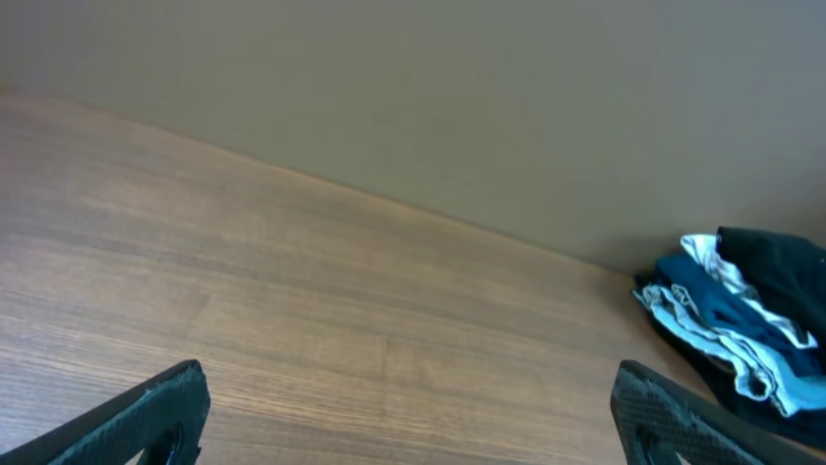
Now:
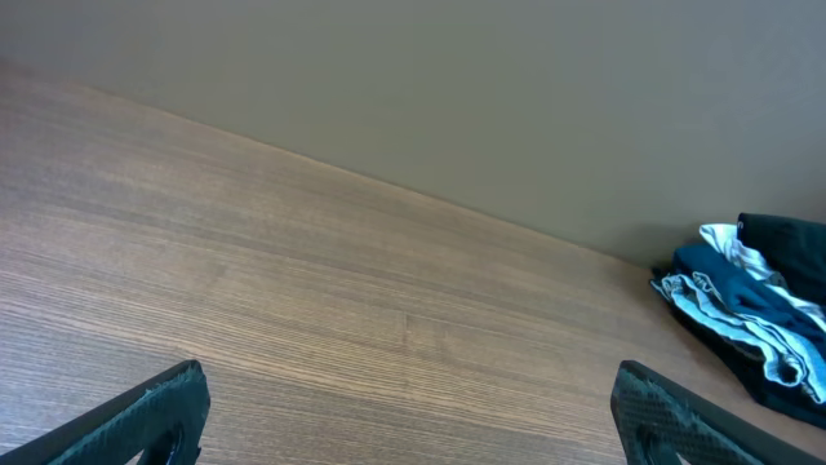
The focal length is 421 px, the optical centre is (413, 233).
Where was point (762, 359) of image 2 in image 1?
[734, 373]
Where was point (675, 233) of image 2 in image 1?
[657, 242]
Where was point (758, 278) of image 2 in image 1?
[734, 291]
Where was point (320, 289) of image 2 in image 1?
[302, 316]
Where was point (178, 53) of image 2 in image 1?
[161, 70]
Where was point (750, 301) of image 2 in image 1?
[725, 315]
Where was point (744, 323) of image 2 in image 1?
[718, 337]
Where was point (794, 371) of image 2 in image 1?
[763, 385]
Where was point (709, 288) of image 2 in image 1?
[687, 301]
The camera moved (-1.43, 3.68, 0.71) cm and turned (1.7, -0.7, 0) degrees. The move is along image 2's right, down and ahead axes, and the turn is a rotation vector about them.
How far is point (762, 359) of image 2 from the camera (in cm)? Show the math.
In image 1: (734, 373)
Lens distortion: small
Without the rotation = (734, 373) rotated by (-1.7, 0.7, 0) degrees = (746, 388)
Disparity in y = 388 - 359 = 29 px
Pixels from centre = 388 - 233 = 155 px
Depth = (focal length × move down - pixels from centre × move ahead) / disparity = (421 × 3.68 - 155 × 0.71) / 29 = (1549.28 - 110.05) / 29 = 1439.23 / 29 = 49.6 cm
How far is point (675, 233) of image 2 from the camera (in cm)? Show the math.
In image 1: (657, 242)
Lens distortion: small
Without the rotation = (657, 242) rotated by (-1.7, 0.7, 0) degrees = (664, 255)
Disparity in y = 255 - 233 = 22 px
Pixels from centre = 255 - 233 = 22 px
Depth = (focal length × move down - pixels from centre × move ahead) / disparity = (421 × 3.68 - 22 × 0.71) / 22 = (1549.28 - 15.62) / 22 = 1533.66 / 22 = 69.7 cm
